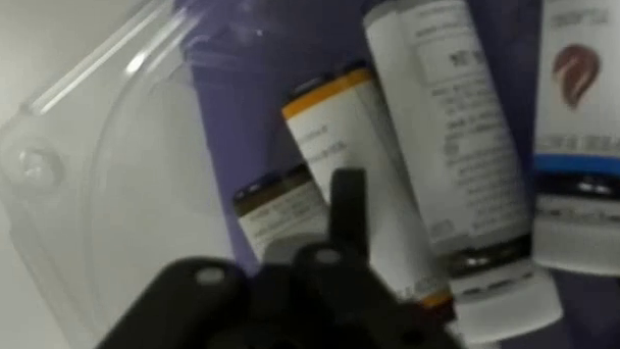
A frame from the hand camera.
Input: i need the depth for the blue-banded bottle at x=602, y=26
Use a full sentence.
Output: Looking through the camera, the blue-banded bottle at x=602, y=26 is about 139mm away.
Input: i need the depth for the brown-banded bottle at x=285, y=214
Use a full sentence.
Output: Looking through the camera, the brown-banded bottle at x=285, y=214 is about 177mm away.
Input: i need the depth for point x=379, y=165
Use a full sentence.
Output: Looking through the camera, point x=379, y=165 is about 164mm away.
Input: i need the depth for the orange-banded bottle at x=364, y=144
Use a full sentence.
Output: Looking through the camera, the orange-banded bottle at x=364, y=144 is about 165mm away.
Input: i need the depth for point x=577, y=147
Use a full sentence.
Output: Looking through the camera, point x=577, y=147 is about 143mm away.
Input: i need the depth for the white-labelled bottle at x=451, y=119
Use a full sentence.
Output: Looking through the camera, the white-labelled bottle at x=451, y=119 is about 155mm away.
